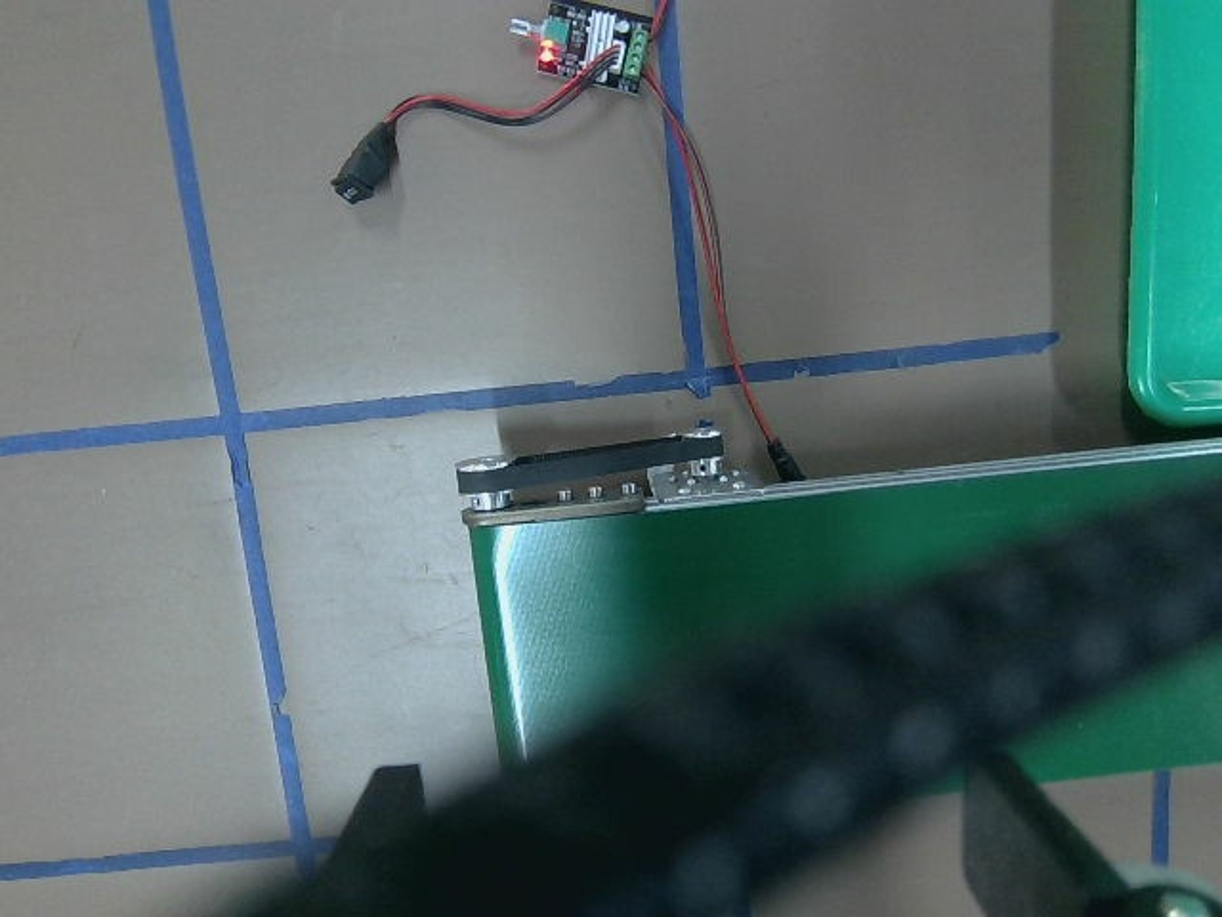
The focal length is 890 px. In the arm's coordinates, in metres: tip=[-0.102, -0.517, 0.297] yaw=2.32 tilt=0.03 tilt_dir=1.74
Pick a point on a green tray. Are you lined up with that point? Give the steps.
Green tray: at (1177, 167)
Spot straight below the gripper: (637, 526)
Error right in the image ≈ 0.270 m
Error up in the image ≈ 0.160 m
Image right, in the arm's axes = (cos(yaw), sin(yaw)) = (cos(2.32), sin(2.32)) = (-0.681, 0.732)
Image up, in the arm's axes = (-sin(yaw), cos(yaw)) = (-0.732, -0.681)
Move = error right × image right + error up × image up = 0.270 × (-0.681, 0.732) + 0.160 × (-0.732, -0.681) = (-0.301, 0.089) m
Target = tip + move = (-0.102, -0.517) + (-0.301, 0.089) = (-0.403, -0.428) m
Length of the move = √((-0.301)² + 0.089²) = 0.314 m
Lined up (within 0.02 m)? 0.314 ≥ 0.02, so no
